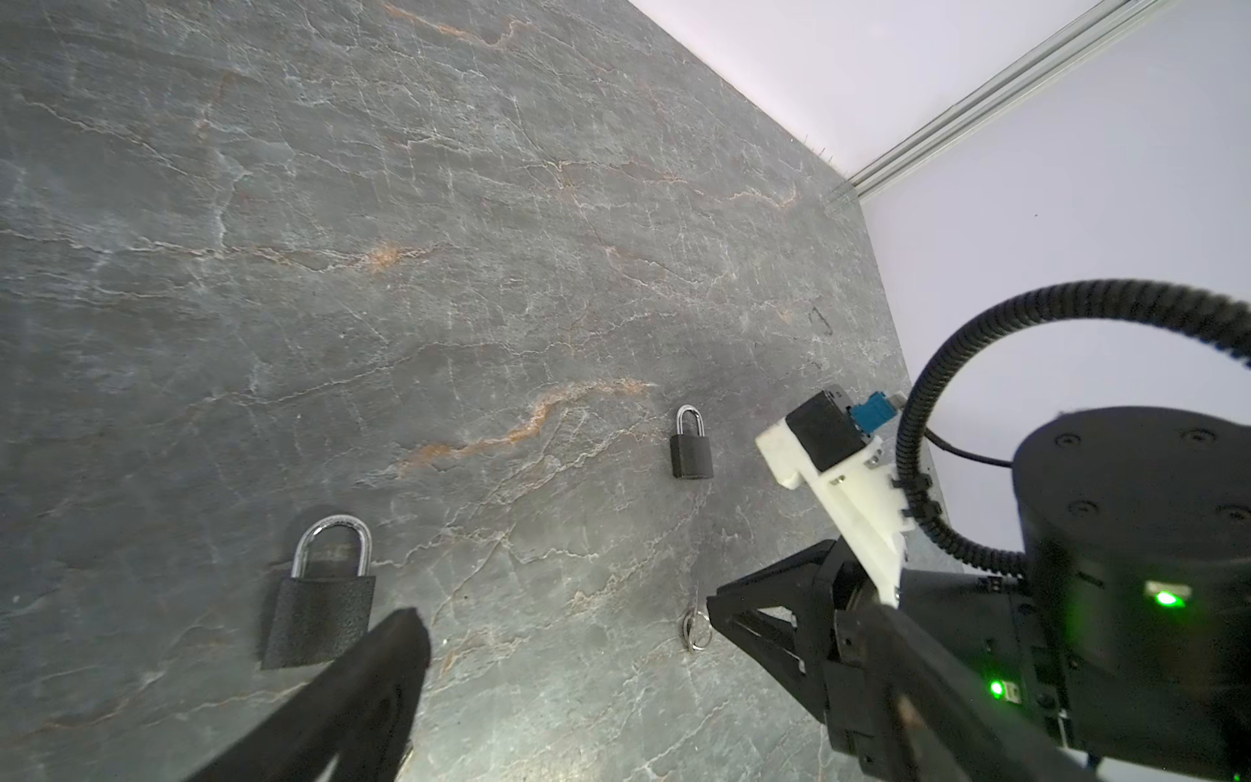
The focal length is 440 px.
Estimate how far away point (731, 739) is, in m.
0.275
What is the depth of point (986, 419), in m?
0.596
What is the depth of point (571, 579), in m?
0.242
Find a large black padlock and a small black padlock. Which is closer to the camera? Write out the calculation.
Large black padlock: pixel (321, 610), depth ≈ 16.7 cm
Small black padlock: pixel (691, 450), depth ≈ 31.5 cm
Depths: 16.7 < 31.5
Closer: large black padlock
